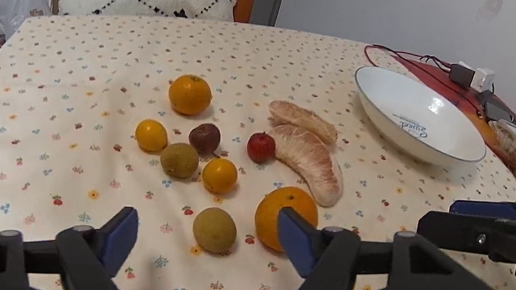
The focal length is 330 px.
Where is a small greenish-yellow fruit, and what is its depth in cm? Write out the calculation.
Location: (214, 228)
Edges: (198, 214), (230, 246)
Size in the image = √((230 - 198)² + (246 - 214)²) = 45 px
Physical size ≈ 2.8 cm
Depth = focal length · physical size / size in the image = 330 · 2.8 / 45 = 20.5 cm
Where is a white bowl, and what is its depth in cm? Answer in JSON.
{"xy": [409, 113], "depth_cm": 41.4}
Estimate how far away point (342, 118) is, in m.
0.369
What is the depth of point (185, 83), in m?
0.301
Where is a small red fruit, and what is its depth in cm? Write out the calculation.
Location: (262, 147)
Edges: (261, 133), (261, 162)
Size in the image = 162 - 133 = 29 px
Physical size ≈ 2.5 cm
Depth = focal length · physical size / size in the image = 330 · 2.5 / 29 = 28.4 cm
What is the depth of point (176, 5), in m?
0.829
